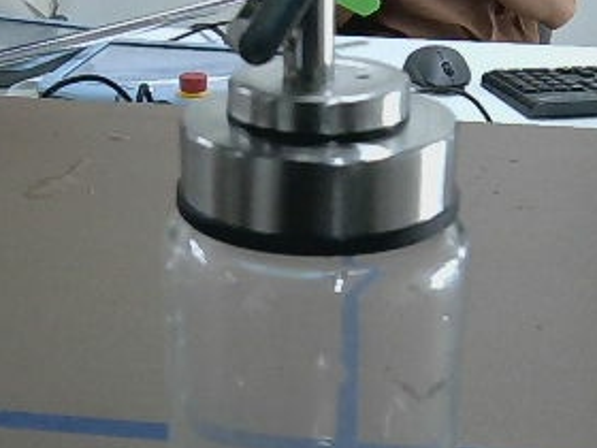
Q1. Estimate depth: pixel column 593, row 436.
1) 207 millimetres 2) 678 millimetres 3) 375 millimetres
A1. 3)

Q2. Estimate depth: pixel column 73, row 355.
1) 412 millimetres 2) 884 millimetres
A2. 1)

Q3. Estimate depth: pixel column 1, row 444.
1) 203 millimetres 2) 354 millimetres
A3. 2)

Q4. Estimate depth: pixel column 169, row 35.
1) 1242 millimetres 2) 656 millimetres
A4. 1)

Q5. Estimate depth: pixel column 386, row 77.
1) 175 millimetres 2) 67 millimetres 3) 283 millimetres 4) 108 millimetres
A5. 1)

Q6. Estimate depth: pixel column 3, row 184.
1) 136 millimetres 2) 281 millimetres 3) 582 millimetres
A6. 3)

